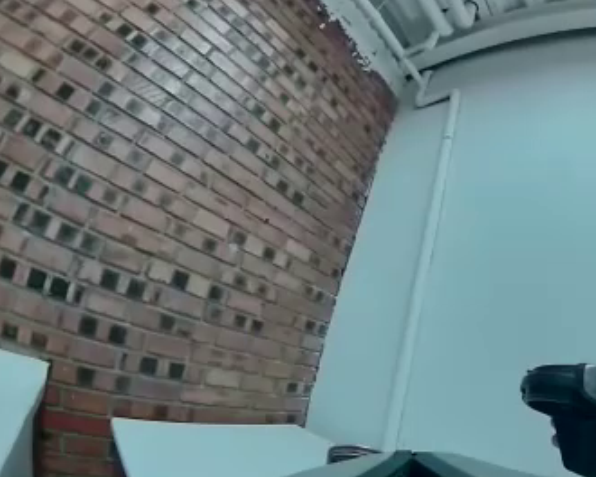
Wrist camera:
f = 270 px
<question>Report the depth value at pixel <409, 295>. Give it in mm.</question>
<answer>829 millimetres</answer>
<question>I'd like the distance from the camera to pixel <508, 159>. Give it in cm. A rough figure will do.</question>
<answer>79 centimetres</answer>
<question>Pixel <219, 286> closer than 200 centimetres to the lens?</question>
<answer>yes</answer>
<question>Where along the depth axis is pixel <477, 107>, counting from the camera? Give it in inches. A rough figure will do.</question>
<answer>41 inches</answer>
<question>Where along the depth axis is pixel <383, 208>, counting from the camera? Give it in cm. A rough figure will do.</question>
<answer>114 centimetres</answer>
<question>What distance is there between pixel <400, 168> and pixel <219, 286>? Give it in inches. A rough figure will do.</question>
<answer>35 inches</answer>
